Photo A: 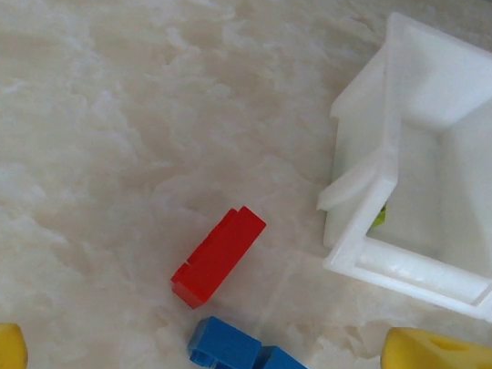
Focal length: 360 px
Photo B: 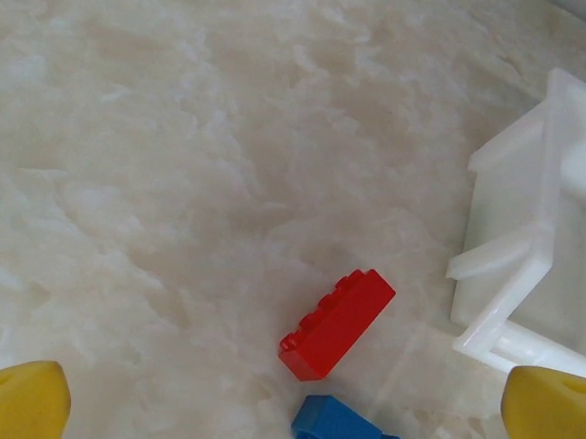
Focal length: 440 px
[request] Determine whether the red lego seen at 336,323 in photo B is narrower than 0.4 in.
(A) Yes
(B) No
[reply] B
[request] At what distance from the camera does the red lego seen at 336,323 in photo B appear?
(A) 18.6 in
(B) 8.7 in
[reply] B
